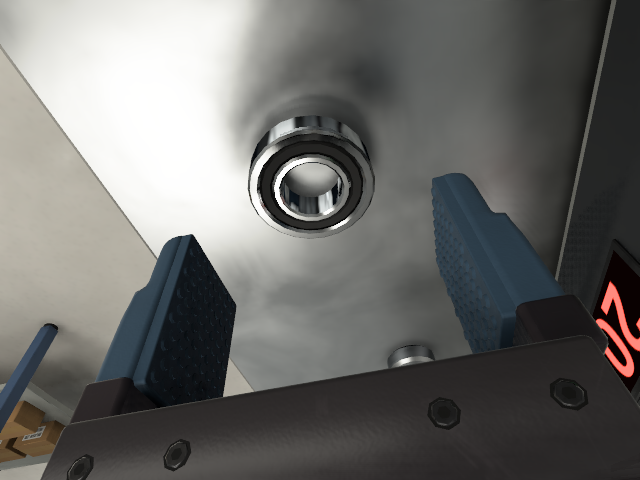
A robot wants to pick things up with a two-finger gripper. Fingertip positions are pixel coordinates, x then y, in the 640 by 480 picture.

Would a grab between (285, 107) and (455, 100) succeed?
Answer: No

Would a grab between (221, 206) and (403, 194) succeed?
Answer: Yes

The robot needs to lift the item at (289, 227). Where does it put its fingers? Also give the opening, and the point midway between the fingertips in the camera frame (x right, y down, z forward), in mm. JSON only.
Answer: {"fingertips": [[224, 179], [396, 170]], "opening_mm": 73, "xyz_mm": [-4, -28, 165]}

